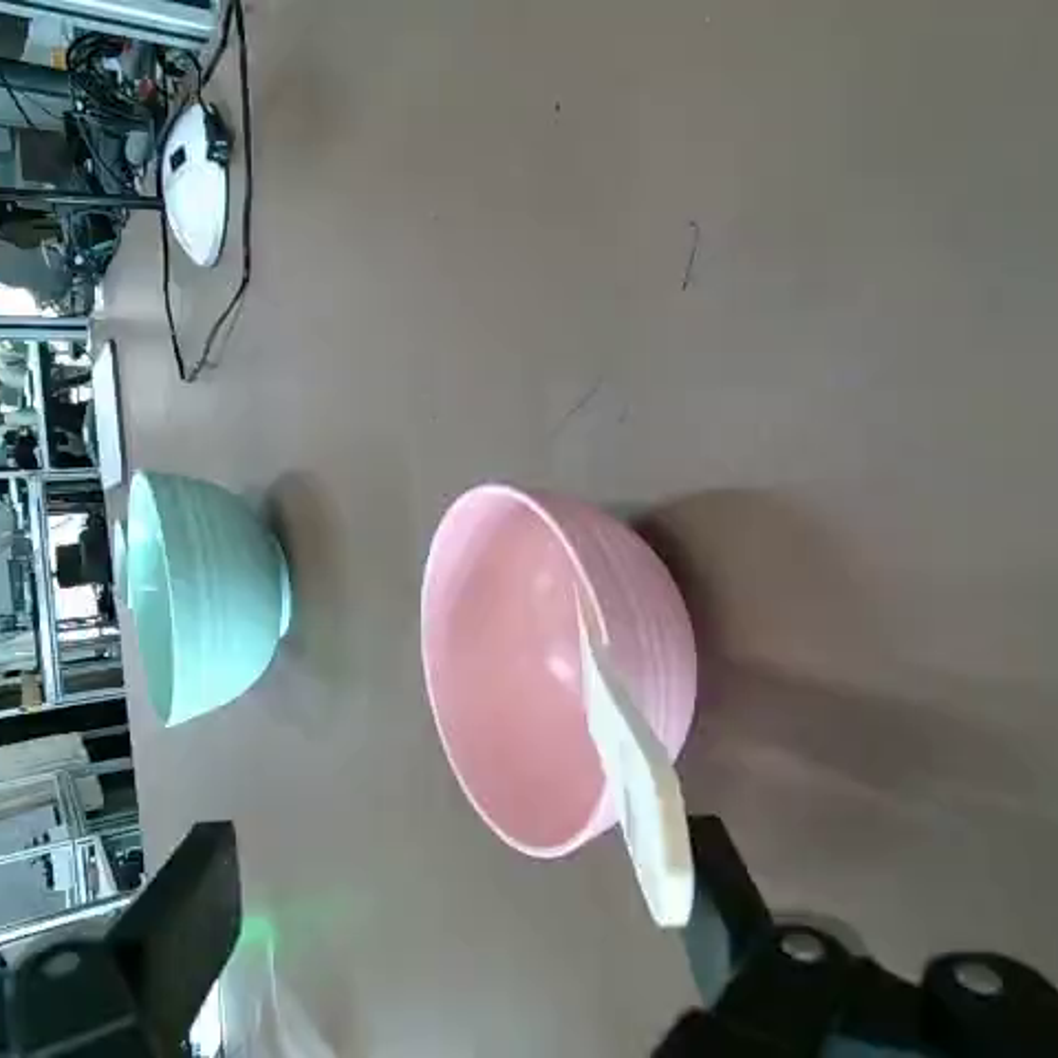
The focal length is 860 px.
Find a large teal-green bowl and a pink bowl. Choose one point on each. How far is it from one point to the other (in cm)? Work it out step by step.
Large teal-green bowl: pixel (208, 571), depth ≈ 59.7 cm
Pink bowl: pixel (512, 552), depth ≈ 31.6 cm
Difference in the image plane ≈ 21.4 cm
Depth difference = 59.7 − 31.6 = 28.1 cm
Distance = √(difference in the image plane² + depth difference²) = √(21.4² + 28.1²) = 35.3 cm
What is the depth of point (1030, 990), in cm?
8.9
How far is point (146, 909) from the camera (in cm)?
11.3
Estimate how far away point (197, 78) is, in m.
0.760
